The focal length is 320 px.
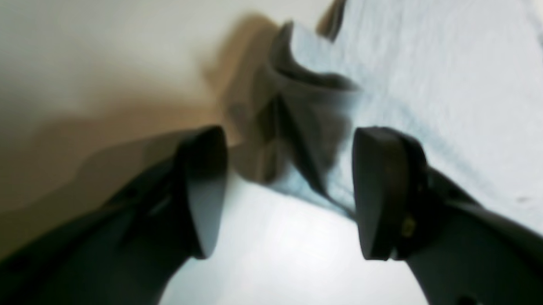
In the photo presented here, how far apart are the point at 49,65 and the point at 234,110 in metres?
0.059

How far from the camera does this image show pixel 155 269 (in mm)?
82

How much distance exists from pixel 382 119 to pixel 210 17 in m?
0.101

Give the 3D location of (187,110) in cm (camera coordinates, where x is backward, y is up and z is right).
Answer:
(-11.7, 1.5, -3.0)

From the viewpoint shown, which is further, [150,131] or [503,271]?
[150,131]

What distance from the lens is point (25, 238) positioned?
9.2 cm

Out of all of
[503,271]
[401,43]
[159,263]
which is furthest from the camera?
[401,43]

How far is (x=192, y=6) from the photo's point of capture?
0.119m

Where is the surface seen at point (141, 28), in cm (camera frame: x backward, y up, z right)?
(-10.9, 4.1, -4.3)

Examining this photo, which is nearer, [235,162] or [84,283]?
[84,283]

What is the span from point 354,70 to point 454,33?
0.400 feet

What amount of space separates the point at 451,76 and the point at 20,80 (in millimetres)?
239

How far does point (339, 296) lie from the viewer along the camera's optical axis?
148 millimetres

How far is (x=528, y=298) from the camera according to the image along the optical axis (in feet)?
0.169

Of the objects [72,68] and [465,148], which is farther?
[465,148]

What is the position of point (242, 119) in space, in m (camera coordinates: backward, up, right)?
(-0.128, 0.013, -0.011)

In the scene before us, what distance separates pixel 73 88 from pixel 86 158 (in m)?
0.021

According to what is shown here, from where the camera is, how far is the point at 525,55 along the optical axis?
0.307 metres

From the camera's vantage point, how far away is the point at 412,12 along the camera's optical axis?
0.195 meters

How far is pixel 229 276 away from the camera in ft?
0.395

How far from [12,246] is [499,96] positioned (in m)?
0.335

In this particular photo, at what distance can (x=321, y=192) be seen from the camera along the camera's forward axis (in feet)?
0.475

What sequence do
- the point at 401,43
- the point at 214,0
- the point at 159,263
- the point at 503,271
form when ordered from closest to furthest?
the point at 503,271 < the point at 159,263 < the point at 214,0 < the point at 401,43
